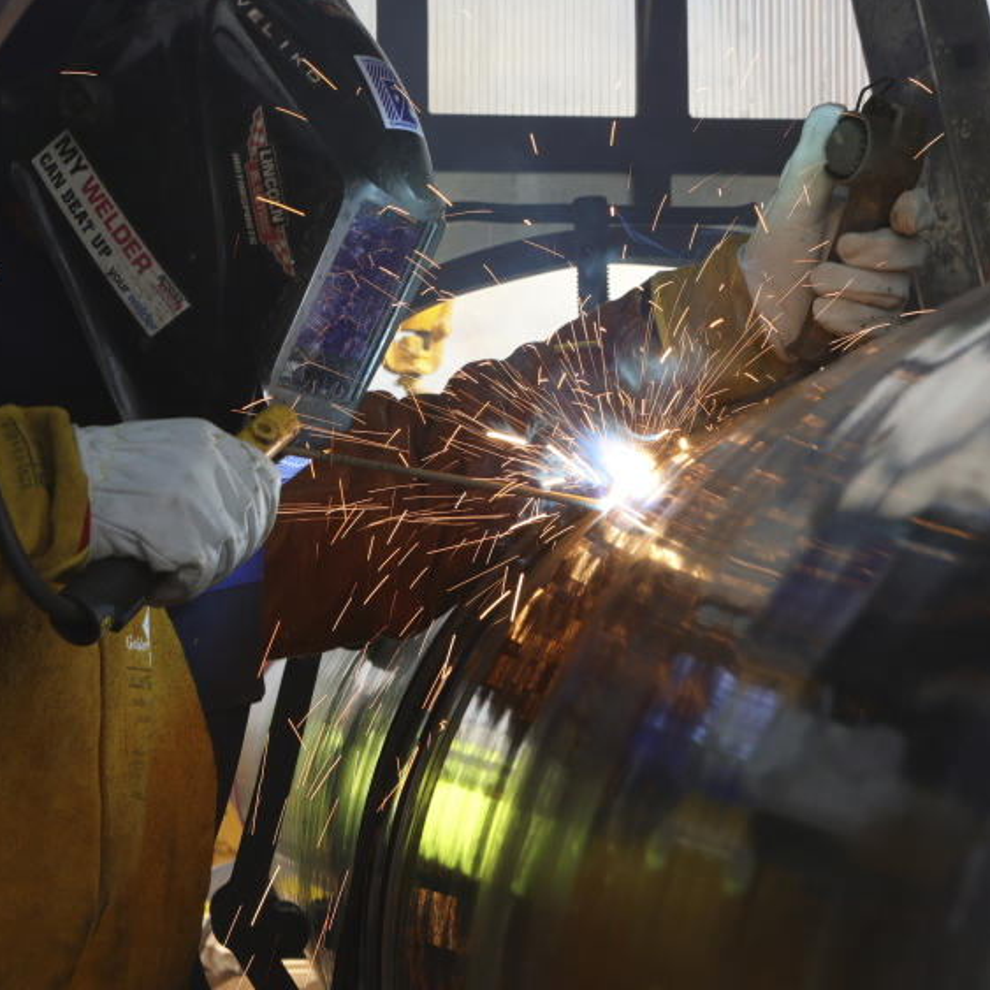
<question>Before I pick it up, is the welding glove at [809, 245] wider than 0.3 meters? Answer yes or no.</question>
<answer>no</answer>
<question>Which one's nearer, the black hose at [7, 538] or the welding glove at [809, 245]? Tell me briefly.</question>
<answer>Looks like the black hose.</answer>
